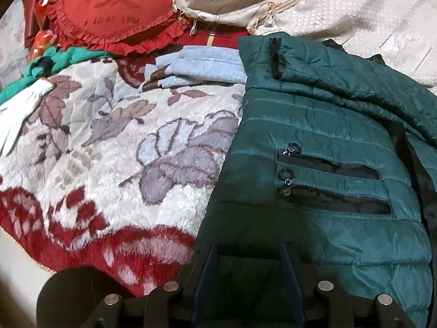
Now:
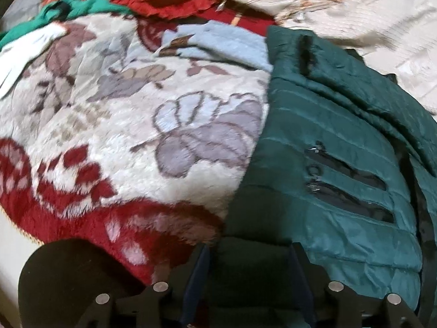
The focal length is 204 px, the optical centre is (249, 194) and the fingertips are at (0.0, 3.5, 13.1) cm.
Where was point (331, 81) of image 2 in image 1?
[304, 77]
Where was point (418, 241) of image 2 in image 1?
[425, 229]
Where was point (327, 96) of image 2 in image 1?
[304, 94]
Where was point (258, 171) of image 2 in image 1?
[223, 187]
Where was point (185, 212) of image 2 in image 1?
[162, 235]
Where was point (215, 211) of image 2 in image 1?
[187, 230]
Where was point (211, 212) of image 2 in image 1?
[184, 232]
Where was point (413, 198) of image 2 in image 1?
[414, 181]
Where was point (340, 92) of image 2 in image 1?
[317, 87]
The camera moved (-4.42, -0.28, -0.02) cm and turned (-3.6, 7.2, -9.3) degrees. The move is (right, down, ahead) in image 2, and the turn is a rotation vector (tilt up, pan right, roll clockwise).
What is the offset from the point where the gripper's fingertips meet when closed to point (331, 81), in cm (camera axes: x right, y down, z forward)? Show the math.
Same point in image 1: (304, 77)
Lens distortion: too large to triangulate
Depth by eye ≈ 24.6 cm
Right of the camera ≈ 11.9 cm
Down from the camera ≈ -16.5 cm
Offset = (right, down, depth) - fingertips = (11.9, -16.5, 24.6) - (0.0, 3.5, 13.1) = (11.9, -20.0, 11.5) cm
If I closed now, would that point be between the fingertips? no
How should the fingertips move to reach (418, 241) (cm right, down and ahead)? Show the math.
Same point in image 1: (425, 229)
Lens distortion: too large to triangulate
Depth by eye ≈ 17.1 cm
Right of the camera ≈ 19.6 cm
Down from the camera ≈ 5.5 cm
Offset = (right, down, depth) - fingertips = (19.6, 5.5, 17.1) - (0.0, 3.5, 13.1) = (19.6, 2.0, 4.0) cm
If I closed now, would that point be between the fingertips? no
